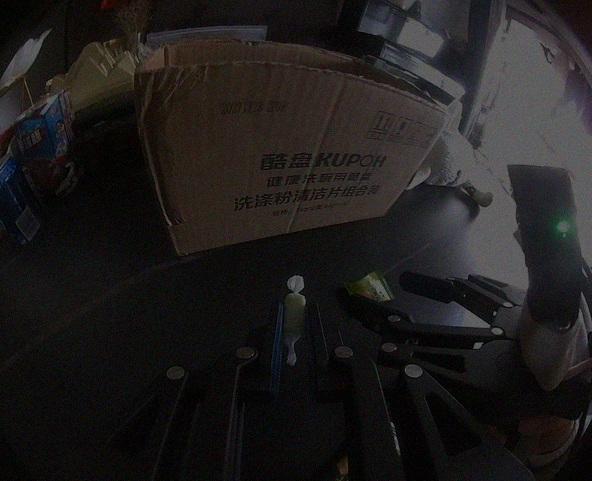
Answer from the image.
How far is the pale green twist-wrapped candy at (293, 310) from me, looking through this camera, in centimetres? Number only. 12.1
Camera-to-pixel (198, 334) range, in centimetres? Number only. 14.7
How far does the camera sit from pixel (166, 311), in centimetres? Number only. 15.0
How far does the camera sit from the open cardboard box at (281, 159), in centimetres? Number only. 13.1
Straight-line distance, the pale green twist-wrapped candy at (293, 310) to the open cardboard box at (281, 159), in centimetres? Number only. 9.0
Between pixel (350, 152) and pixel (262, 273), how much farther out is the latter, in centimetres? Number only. 4.2
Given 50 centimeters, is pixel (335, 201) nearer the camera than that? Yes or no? yes
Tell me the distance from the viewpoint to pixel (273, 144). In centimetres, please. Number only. 11.9
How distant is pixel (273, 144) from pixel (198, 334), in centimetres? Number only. 13.7
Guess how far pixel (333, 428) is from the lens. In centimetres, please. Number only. 12.5
